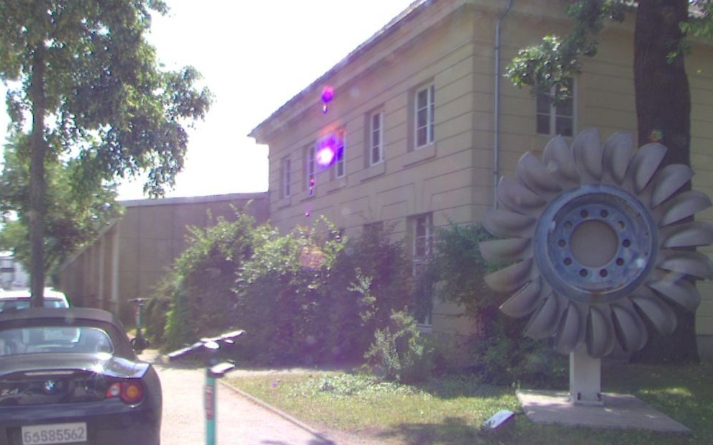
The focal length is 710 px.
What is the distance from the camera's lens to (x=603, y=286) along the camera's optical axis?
8.21 meters

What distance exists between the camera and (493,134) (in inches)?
630

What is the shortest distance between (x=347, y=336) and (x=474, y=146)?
4888mm

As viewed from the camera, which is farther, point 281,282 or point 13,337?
point 281,282

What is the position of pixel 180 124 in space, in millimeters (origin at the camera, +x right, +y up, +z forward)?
(-2631, 1413, 10415)

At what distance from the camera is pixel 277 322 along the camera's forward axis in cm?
1449

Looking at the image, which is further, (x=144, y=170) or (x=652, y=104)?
(x=652, y=104)

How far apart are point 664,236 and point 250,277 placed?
27.3 feet

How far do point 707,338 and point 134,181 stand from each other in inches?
578

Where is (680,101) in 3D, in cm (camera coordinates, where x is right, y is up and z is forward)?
(631, 226, 1479)

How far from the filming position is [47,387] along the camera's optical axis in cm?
486

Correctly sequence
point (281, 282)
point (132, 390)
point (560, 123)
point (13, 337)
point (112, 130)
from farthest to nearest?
1. point (560, 123)
2. point (281, 282)
3. point (112, 130)
4. point (13, 337)
5. point (132, 390)

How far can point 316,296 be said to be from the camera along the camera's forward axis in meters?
15.1

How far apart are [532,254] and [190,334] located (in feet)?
27.3

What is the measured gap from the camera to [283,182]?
28.0 metres

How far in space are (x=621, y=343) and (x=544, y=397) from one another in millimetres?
1254

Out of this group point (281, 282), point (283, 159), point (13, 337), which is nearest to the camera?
point (13, 337)

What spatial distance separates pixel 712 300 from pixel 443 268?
32.1ft

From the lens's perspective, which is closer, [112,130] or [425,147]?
[112,130]

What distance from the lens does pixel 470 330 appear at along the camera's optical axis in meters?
15.5

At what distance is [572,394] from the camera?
10299mm

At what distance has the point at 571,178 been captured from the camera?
8209mm

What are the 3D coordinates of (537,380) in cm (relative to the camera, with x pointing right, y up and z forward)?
(278, -237, 1112)
